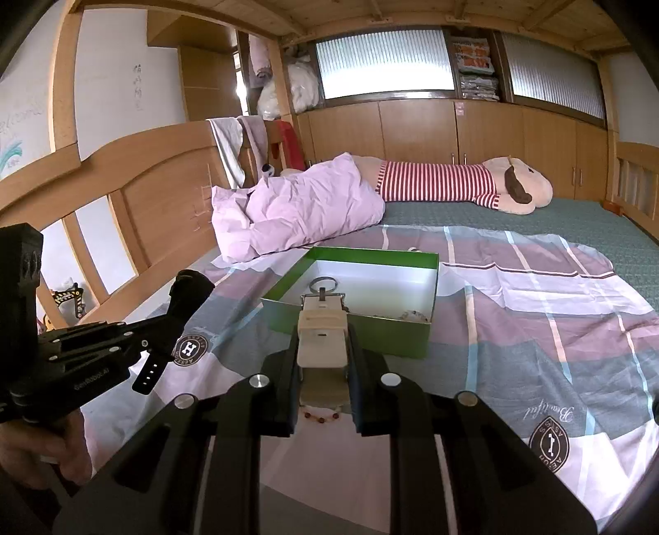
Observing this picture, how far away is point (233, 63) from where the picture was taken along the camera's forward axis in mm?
2030

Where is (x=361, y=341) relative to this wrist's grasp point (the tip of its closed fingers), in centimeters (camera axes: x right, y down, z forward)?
(5.2, 7.3, 23.3)

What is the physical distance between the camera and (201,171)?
0.710 m

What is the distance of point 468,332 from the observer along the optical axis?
1.149 ft

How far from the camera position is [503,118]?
2.789 feet

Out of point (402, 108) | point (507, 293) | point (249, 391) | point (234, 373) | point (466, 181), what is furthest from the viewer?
point (402, 108)

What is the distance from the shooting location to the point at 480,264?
0.513 metres

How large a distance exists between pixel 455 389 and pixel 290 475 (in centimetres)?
23.2

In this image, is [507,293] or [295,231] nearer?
[507,293]

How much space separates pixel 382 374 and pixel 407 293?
42.0 centimetres

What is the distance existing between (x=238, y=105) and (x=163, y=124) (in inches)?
41.61

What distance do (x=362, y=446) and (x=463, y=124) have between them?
1.312 meters

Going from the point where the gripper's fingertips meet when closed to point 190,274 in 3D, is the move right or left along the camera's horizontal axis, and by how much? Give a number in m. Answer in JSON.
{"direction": "left", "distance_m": 0.106}

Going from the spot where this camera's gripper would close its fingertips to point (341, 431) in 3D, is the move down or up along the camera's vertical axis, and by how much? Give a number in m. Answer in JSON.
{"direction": "down", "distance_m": 0.161}

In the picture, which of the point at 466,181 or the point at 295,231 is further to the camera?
the point at 466,181

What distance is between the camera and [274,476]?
0.211m

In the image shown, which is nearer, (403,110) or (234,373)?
(234,373)

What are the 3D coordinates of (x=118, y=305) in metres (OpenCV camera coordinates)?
(-0.514, 0.094, 0.468)

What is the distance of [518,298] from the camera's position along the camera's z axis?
0.387 meters

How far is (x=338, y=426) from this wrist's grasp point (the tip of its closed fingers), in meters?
0.209

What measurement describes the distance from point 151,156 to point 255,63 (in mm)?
977

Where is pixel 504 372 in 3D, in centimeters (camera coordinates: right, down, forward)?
(24.8, 14.5, 26.6)

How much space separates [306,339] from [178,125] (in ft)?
2.578

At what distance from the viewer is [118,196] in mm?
447

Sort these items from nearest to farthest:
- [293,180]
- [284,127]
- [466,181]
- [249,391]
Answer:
1. [249,391]
2. [293,180]
3. [466,181]
4. [284,127]

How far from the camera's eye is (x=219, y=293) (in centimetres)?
58.1

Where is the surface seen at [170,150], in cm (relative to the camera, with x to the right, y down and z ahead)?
(-44.6, -33.8, 56.9)
